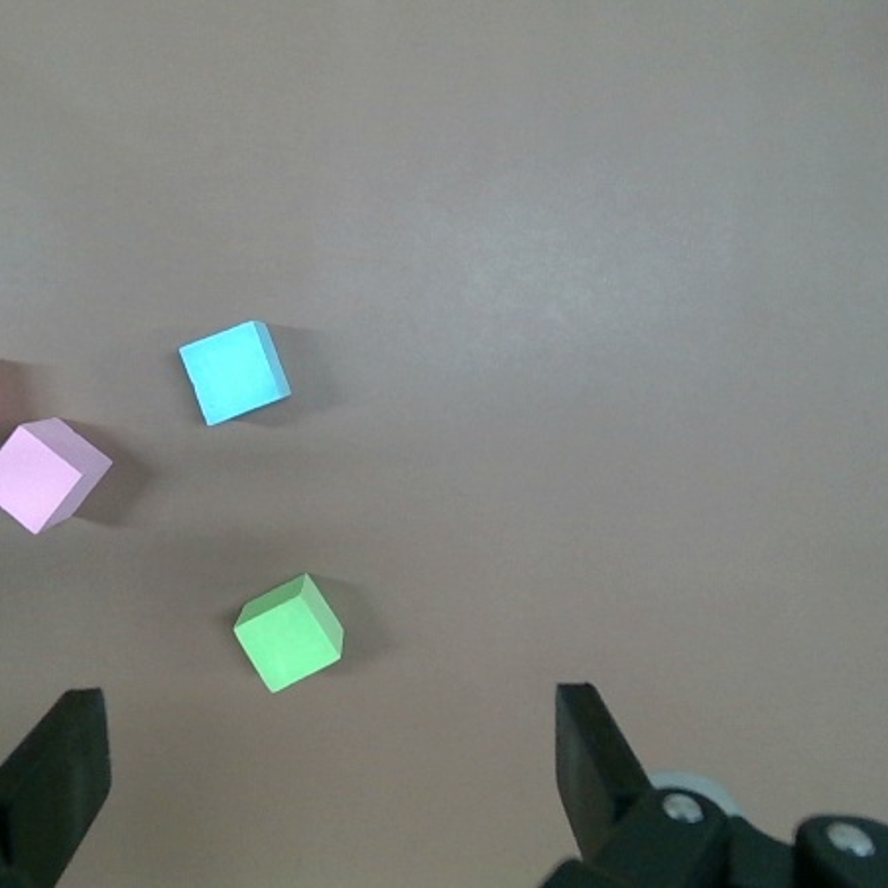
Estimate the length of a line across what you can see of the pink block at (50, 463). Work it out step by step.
Physical span ~ 7.7 cm
Opposite edges: (10, 515), (74, 433)
Span in the image = sqrt((74 - 10)**2 + (515 - 433)**2) = 104 px
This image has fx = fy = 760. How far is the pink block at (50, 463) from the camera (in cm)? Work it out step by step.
Depth = focal length * physical span / span in the image = 760 * 7.7 / 104 = 56.3 cm
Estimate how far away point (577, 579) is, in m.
0.630
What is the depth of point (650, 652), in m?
0.636
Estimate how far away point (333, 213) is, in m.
0.603
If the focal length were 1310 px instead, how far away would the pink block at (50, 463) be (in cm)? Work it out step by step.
Depth = focal length * physical span / span in the image = 1310 * 7.7 / 104 = 97.0 cm
